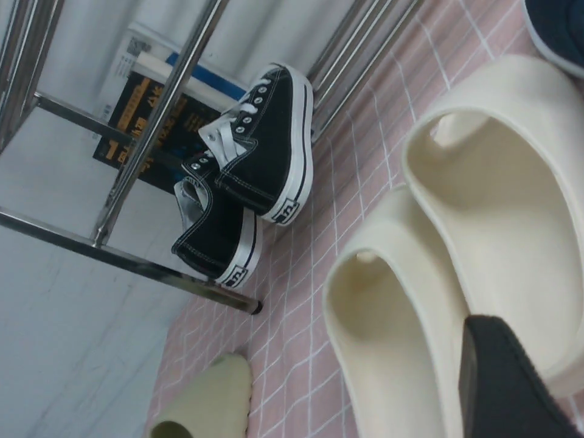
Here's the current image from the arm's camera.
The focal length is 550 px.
I'm trying to tell which is farther from the camera, point (x=92, y=380) or point (x=553, y=418).

point (x=92, y=380)

Checking: how far is point (x=507, y=350) from my camera right now? Roughly is fine. Spell it out.

ten centimetres

I want to know how far point (x=165, y=358) is from the camera. Roughly is fine. Spell it out.

ninety-seven centimetres

Do you think point (x=46, y=275) or point (x=444, y=383) is closer to the camera?

point (x=444, y=383)

What's the distance from my viewpoint to point (x=420, y=260)? Roughly is fine. Spell it out.

thirty-five centimetres

Now find how far point (x=444, y=383) is from point (x=46, y=275). Roughly is fine. Spell it out.

ninety centimetres

